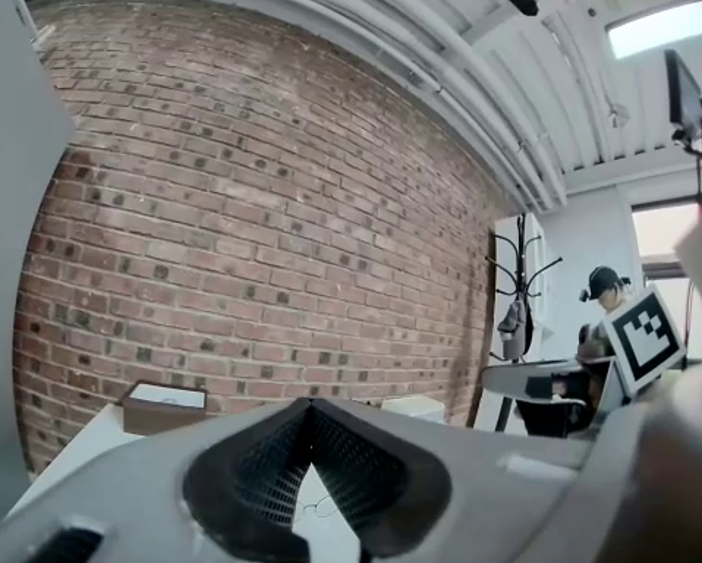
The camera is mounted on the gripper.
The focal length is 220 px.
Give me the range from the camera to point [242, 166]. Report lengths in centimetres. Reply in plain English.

I'd say 60 cm.

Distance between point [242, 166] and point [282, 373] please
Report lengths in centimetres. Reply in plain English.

67 cm or so.

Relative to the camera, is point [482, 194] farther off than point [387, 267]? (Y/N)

Y

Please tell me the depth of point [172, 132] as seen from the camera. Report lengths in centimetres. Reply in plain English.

It's 47 cm away.

